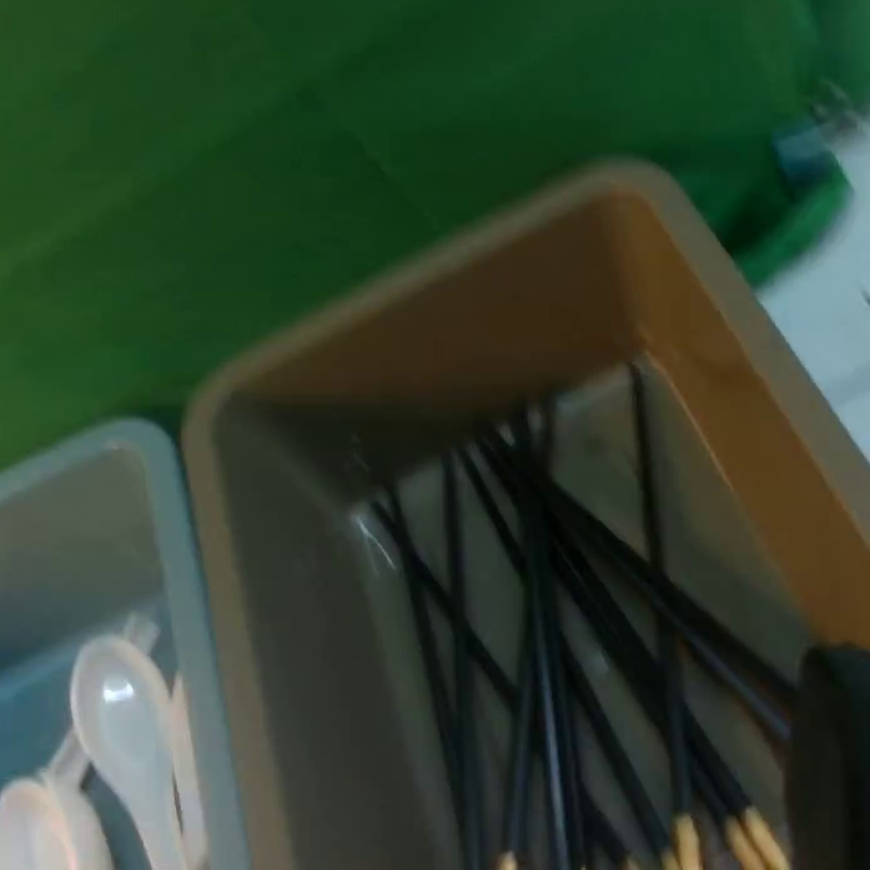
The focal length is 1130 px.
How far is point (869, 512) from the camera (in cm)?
33.1
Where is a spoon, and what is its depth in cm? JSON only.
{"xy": [116, 680], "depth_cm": 46.7}
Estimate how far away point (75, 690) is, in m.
0.464
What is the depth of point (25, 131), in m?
0.373
